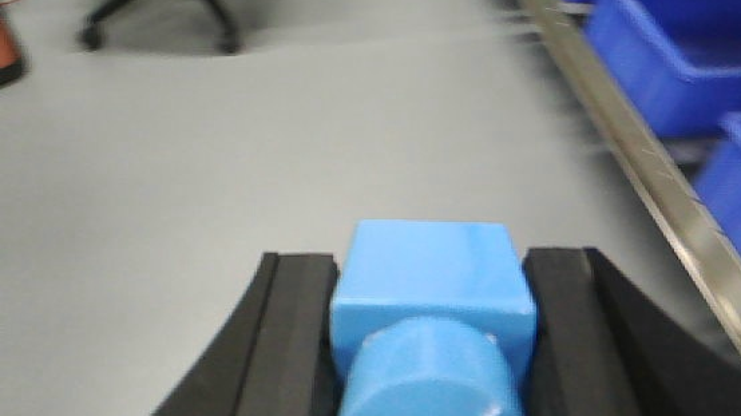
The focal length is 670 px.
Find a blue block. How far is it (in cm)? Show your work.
Pixel: (450, 269)
Edges: (333, 297), (534, 302)
Size in the image = √((534 − 333)² + (302 − 297)²) = 201 px
True size ≈ 3.1 cm
Distance = focal length × true size / size in the image = 670 × 3.1 / 201 = 10.3 cm
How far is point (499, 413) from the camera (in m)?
0.087
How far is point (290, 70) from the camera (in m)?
1.852
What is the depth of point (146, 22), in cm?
198.6
